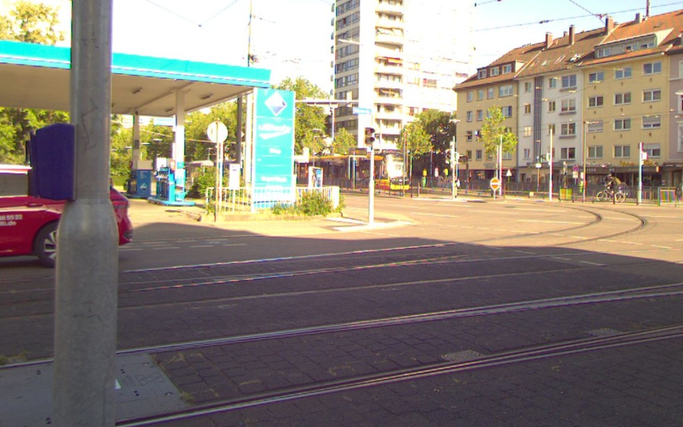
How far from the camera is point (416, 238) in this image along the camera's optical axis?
13.1 metres

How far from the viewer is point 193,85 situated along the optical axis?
25.9 meters

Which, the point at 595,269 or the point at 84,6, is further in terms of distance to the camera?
the point at 595,269

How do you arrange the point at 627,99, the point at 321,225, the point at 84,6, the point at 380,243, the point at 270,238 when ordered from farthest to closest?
the point at 627,99 > the point at 321,225 > the point at 270,238 > the point at 380,243 > the point at 84,6

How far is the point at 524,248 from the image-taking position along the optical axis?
11390mm

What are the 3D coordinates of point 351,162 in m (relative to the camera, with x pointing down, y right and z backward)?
(-4.06, 0.87, -50.70)

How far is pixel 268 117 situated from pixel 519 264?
12.1 meters

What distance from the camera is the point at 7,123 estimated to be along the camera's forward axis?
4260 cm

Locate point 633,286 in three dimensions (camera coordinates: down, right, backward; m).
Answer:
(0.87, 3.61, -7.66)

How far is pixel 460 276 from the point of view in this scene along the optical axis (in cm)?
832

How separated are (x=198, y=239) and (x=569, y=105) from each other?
67669mm

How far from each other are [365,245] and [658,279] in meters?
4.95

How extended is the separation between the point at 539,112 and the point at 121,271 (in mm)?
74799

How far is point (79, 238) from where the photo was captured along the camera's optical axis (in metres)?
9.38

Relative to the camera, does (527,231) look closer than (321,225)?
Yes

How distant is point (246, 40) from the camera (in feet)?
105

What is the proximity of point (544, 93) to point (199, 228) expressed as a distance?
68.5 metres

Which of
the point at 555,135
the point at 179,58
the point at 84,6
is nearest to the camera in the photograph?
the point at 84,6

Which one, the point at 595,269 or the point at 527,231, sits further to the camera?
the point at 527,231

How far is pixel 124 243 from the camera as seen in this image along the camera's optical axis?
9.63 m

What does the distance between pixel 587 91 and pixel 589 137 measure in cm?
515

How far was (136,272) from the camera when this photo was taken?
8242 millimetres

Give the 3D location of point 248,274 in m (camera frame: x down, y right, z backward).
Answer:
(0.77, -1.22, -8.33)
